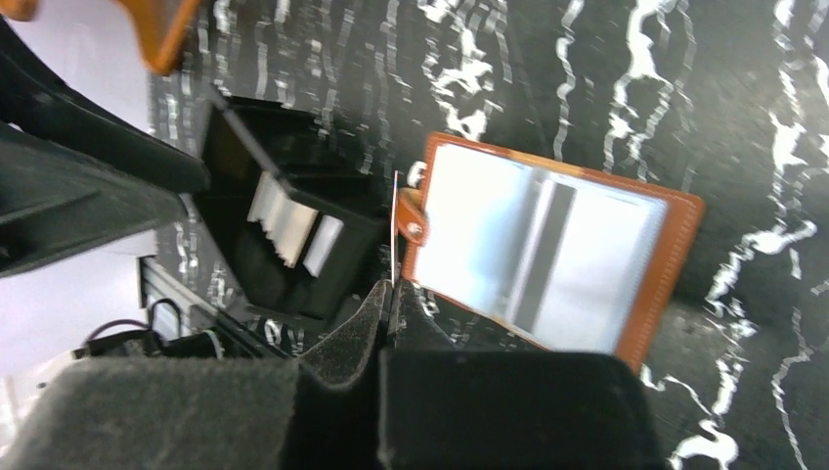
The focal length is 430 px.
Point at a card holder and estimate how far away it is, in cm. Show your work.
Position in the image: (547, 242)
Opposite edges: (396, 215), (674, 285)
Apparent span = √((674 - 396)² + (285 - 215)²) = 287 px
True span ≈ 16.6 cm
Depth = focal length × true span / apparent span = 430 × 16.6 / 287 = 24.9 cm
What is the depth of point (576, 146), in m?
0.23
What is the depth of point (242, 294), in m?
0.34
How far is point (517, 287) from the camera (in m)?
0.24
